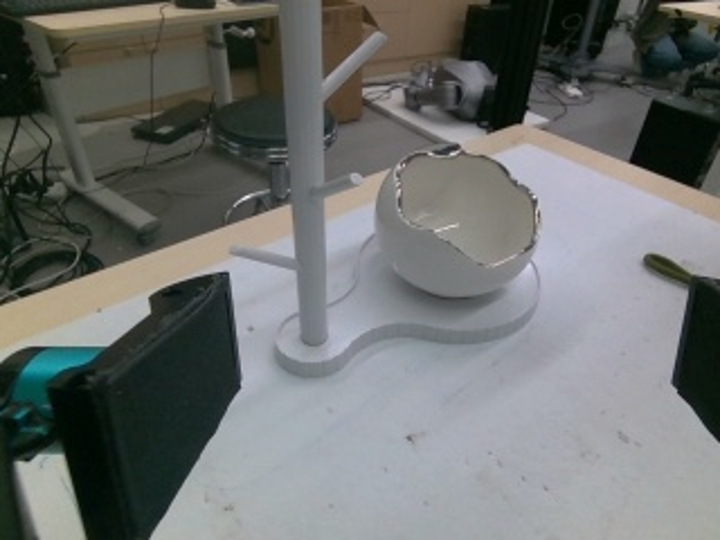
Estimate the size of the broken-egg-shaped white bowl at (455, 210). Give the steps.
Physical size ≈ 13.4 cm
Opposite edges: (376, 221), (538, 221)
Apparent size = 538 - 376 = 162 px
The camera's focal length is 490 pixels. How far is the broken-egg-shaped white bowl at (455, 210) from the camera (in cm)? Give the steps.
Distance from the camera = focal length × physical size / apparent size = 490 × 13.4 / 162 = 40.5 cm
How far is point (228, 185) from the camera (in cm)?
186.5
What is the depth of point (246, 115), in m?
1.234
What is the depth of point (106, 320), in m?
0.382
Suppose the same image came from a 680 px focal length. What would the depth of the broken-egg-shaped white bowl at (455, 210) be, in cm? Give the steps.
Distance from the camera = focal length × physical size / apparent size = 680 × 13.4 / 162 = 56.2 cm
